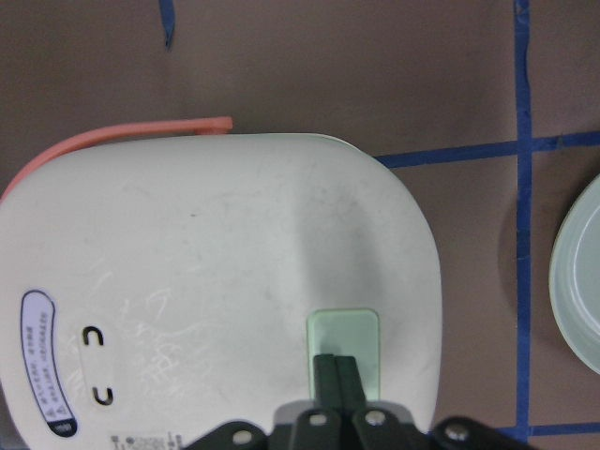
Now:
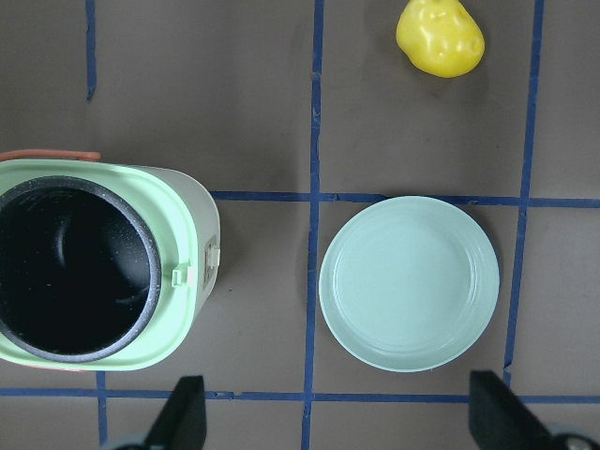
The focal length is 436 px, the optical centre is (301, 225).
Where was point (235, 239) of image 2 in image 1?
hidden
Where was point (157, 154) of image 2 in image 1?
[278, 113]
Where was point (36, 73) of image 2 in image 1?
[87, 18]
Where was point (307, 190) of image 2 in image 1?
[513, 137]
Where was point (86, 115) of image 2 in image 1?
[168, 71]
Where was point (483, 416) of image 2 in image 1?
on the gripper
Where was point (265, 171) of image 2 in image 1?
[444, 115]
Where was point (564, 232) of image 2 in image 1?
out of view
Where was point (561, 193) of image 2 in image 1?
out of view
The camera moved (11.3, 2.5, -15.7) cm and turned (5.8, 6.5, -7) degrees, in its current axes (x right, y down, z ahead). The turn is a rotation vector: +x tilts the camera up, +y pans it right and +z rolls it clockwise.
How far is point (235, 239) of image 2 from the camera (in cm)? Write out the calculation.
In image 1: hidden, so can't triangulate
Estimated depth ≈ 49.7 cm
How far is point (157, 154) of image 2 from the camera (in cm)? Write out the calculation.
In image 1: (278, 113)
Lens distortion: small
With the camera's turn undone = (278, 113) rotated by (-5.8, -6.5, 7) degrees = (240, 153)
Parallax in x = 240 - 157 = 83 px
Pixels from centre = 240 - 301 = -61 px
Depth = (focal length * move right - pixels from centre * move ahead) / parallax = (436 * 11.3 - (-61) * (-15.7)) / 83 = (4926.8 - 957.7) / 83 = 3969.1 / 83 = 47.8 cm
